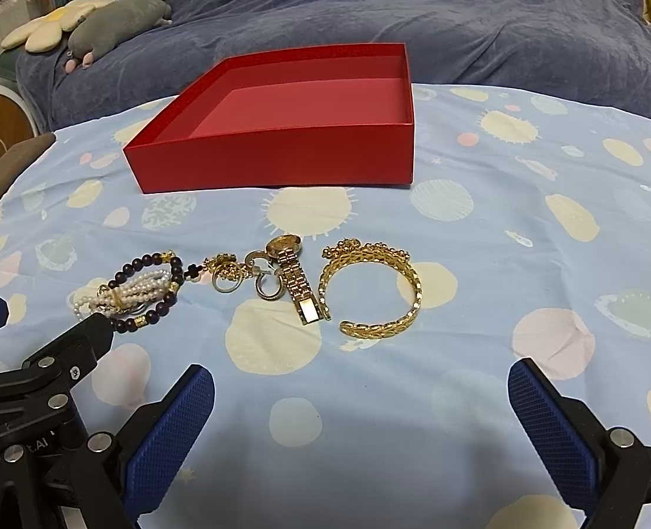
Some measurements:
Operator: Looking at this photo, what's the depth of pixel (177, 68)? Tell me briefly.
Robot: Seen from the camera, pixel (177, 68) lies at a depth of 82.2cm.
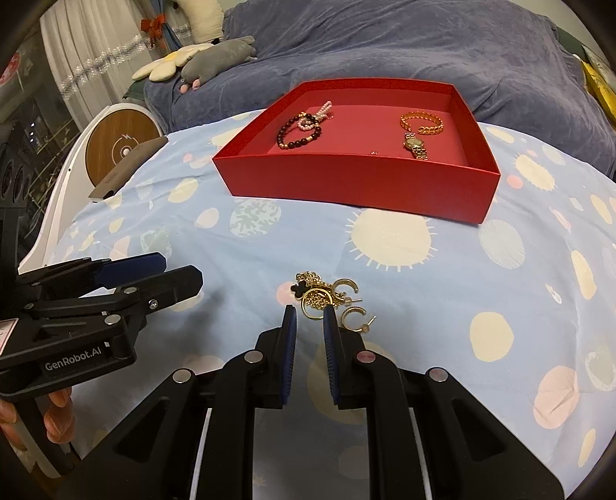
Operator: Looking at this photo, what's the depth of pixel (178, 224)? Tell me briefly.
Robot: Seen from the camera, pixel (178, 224) lies at a depth of 23.1cm.
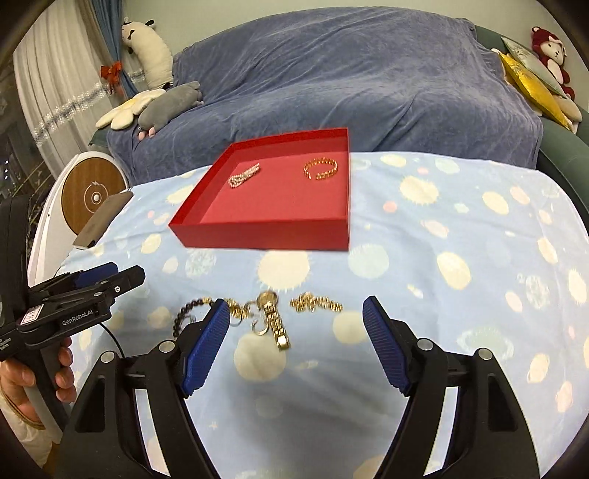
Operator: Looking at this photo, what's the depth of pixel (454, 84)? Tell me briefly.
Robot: Seen from the camera, pixel (454, 84) lies at a depth of 63.9cm.
